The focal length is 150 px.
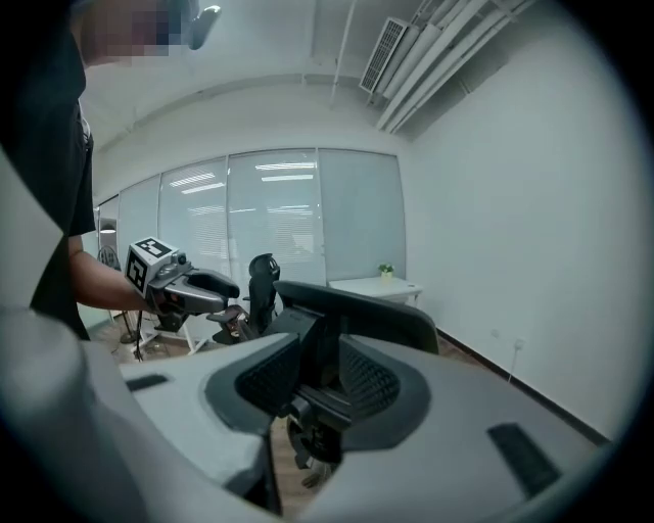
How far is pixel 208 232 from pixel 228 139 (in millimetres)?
1202

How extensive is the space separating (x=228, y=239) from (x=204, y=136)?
1.48 meters

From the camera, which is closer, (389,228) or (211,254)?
(211,254)

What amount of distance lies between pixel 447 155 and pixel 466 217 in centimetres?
75.3

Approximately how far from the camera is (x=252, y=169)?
1568mm

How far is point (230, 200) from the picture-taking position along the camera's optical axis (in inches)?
61.62

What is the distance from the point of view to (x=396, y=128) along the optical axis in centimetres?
162.8

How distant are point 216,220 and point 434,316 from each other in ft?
9.69

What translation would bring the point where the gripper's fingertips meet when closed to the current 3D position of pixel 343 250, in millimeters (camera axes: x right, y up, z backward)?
(220, 154, -1733)

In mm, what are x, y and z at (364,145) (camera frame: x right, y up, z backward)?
(502, 1496, -1729)

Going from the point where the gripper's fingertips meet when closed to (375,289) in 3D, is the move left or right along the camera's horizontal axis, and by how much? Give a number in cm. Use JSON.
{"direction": "right", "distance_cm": 49.7}

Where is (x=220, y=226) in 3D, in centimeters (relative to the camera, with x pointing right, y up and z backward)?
(-123.6, 38.5, -157.5)

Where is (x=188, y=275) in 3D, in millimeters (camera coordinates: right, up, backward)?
(-232, -27, -209)

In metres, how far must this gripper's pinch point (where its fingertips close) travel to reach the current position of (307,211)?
1.74

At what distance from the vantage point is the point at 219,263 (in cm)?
161.2

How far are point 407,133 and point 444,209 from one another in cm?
138.4

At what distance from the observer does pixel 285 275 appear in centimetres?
176.1

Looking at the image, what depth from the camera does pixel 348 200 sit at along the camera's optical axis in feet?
5.86

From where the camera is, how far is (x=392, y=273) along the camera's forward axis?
5.907 feet

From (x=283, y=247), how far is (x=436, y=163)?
2.12 m

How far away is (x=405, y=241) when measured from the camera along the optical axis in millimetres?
1947

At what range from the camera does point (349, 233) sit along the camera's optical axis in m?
1.83

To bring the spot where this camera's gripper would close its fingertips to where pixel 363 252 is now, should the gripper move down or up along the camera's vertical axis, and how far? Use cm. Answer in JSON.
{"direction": "up", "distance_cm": 13.2}
